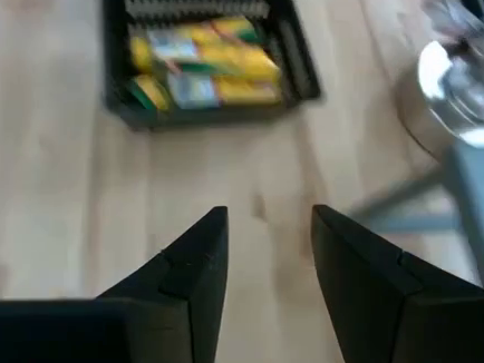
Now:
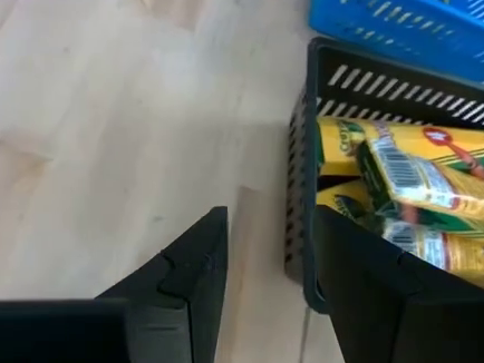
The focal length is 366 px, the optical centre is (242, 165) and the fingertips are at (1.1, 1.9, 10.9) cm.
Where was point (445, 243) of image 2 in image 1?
[214, 82]
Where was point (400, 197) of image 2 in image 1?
[165, 57]
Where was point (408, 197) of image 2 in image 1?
[169, 56]
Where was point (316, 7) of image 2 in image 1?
out of view
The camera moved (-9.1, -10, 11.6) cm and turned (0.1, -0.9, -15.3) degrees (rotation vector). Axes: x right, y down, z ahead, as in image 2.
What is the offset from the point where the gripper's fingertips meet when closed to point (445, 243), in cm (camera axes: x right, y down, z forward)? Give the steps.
Same point in image 1: (214, 82)
Lens distortion: small
Corrected for the turn = (214, 82) rotated by (-0.1, 0.9, 15.3) degrees = (242, 79)
Disparity in x = 242 - 445 = -203 px
Pixels from centre = 242 - 242 = 0 px
Depth = (focal length · move right - pixels from centre · move ahead) / disparity = (366 · (-9.1) - 0 · 11.6) / (-203) = (-3330.6 - 0) / (-203) = -3330.6 / (-203) = 16.4 cm
Right of the camera = (x - centre x) · depth / focal length = (445 - 242) · 16.4 / 366 = 9.1 cm
Down from the camera = (y - centre y) · depth / focal length = (243 - 165) · 16.4 / 366 = 3.5 cm
Offset = (right, down, depth) - fingertips = (9.1, 3.5, 16.4) - (1.1, 1.9, 10.9) = (8.0, 1.6, 5.5) cm
Between the fingers? no
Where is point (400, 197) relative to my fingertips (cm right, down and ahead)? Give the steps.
Same point in image 1: (165, 57)
Lens distortion: small
Corrected for the turn = (165, 57) rotated by (-0.1, 0.9, 15.3) degrees = (202, 42)
Disparity in x = 202 - 400 = -198 px
Pixels from centre = 202 - 242 = -40 px
Depth = (focal length · move right - pixels from centre · move ahead) / disparity = (366 · (-9.1) - (-40) · 11.6) / (-198) = (-3330.6 - (-464)) / (-198) = -2866.6 / (-198) = 14.5 cm
Right of the camera = (x - centre x) · depth / focal length = (400 - 242) · 14.5 / 366 = 6.3 cm
Down from the camera = (y - centre y) · depth / focal length = (197 - 165) · 14.5 / 366 = 1.3 cm
Offset = (right, down, depth) - fingertips = (6.3, 1.3, 14.5) - (1.1, 1.9, 10.9) = (5.2, -0.6, 3.6) cm
Between the fingers? no
